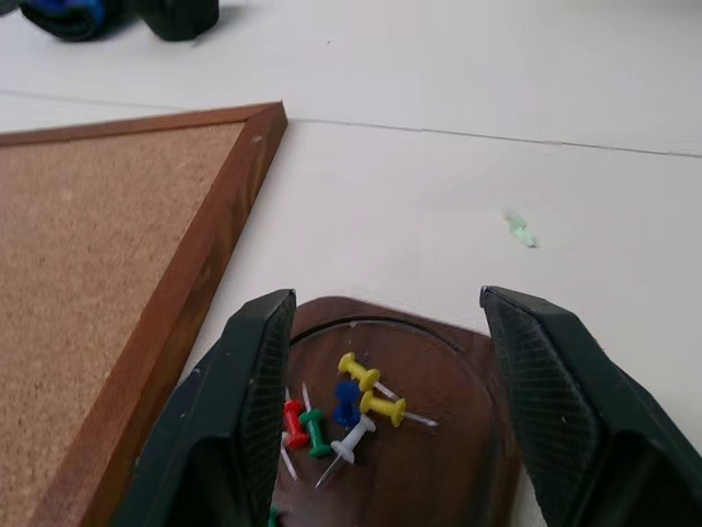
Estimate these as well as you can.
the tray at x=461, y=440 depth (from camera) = 13 cm.
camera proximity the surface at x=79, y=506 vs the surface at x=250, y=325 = The surface at x=250, y=325.
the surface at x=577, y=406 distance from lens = 6 cm.
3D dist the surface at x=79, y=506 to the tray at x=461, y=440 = 12 cm.
